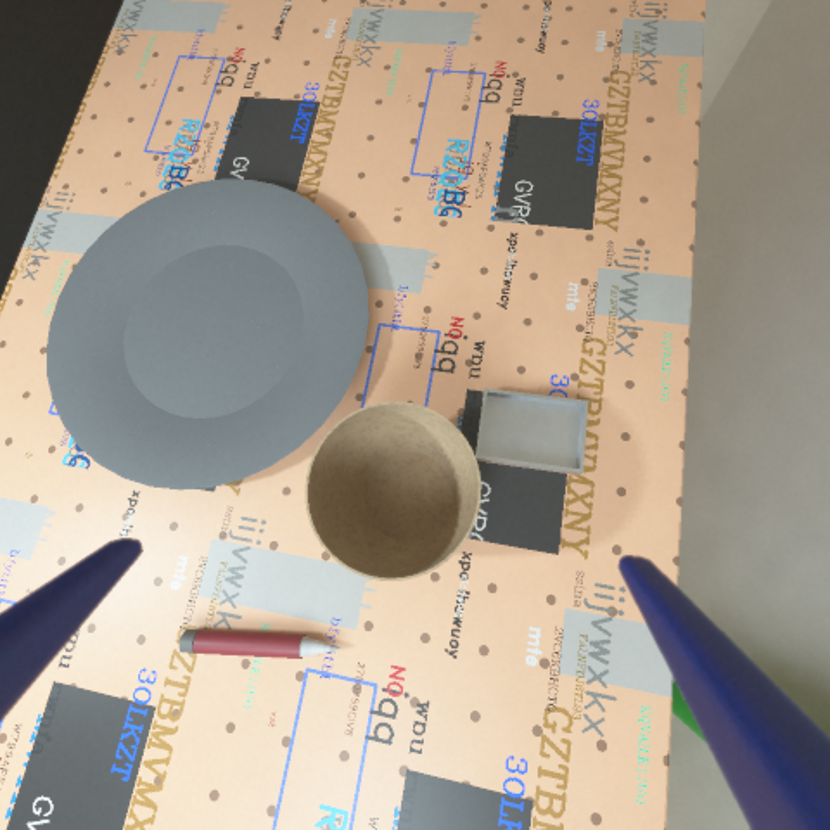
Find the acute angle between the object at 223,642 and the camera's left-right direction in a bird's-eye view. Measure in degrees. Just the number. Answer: 2
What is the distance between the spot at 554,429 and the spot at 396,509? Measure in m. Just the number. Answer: 0.126
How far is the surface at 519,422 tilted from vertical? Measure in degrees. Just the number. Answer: 90
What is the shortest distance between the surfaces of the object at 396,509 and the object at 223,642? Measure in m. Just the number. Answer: 0.068
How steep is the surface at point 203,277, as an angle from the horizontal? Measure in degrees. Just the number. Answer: 0
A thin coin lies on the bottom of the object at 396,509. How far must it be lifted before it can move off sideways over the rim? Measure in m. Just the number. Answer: 0.075
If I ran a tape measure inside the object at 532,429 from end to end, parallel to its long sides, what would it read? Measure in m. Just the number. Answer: 0.068
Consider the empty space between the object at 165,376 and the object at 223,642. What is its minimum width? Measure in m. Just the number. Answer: 0.094
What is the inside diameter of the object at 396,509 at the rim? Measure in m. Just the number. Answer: 0.095
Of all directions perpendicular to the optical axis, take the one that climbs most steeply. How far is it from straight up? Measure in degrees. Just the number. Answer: 75
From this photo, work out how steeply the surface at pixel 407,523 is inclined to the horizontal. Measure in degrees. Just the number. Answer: 0
